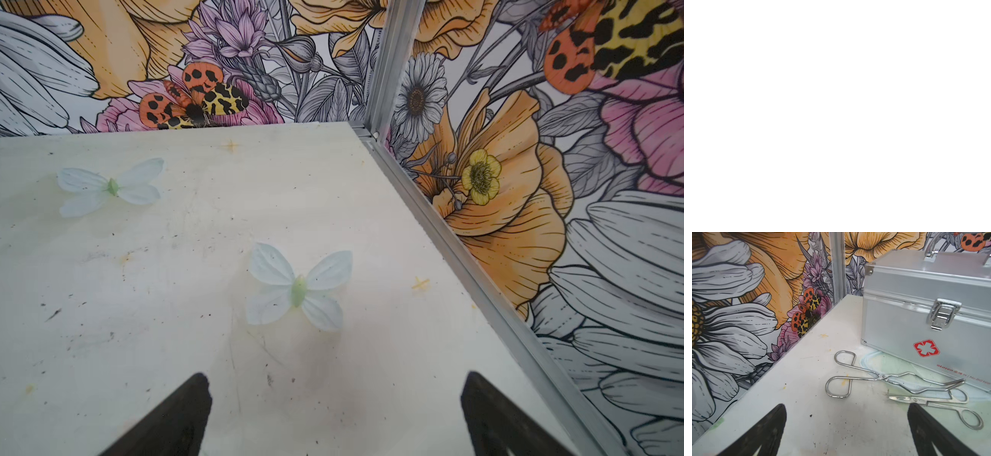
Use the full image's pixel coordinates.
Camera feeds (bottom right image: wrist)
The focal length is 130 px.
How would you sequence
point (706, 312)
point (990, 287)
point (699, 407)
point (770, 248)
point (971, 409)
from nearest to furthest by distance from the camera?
1. point (990, 287)
2. point (971, 409)
3. point (706, 312)
4. point (699, 407)
5. point (770, 248)

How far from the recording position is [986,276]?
13.5 cm

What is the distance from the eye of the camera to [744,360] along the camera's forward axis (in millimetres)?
274

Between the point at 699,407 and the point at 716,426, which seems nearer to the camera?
the point at 716,426

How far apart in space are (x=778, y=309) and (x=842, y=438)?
28.8 cm

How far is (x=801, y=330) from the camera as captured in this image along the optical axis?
0.402 meters

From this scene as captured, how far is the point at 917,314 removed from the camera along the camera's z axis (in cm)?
19.0

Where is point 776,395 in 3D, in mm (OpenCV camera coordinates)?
(-111, 84, 228)

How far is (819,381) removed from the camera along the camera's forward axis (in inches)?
9.47

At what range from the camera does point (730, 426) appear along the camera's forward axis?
0.200 m

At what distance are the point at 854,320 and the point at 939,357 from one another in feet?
0.757

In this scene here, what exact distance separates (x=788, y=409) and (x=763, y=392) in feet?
0.203

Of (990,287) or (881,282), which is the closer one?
(990,287)

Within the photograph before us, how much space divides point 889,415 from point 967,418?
11.5 centimetres

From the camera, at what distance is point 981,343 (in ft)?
0.539

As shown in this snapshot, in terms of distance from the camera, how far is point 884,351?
274mm

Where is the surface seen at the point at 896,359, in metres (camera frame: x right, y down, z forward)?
(0.117, 0.032, 0.261)
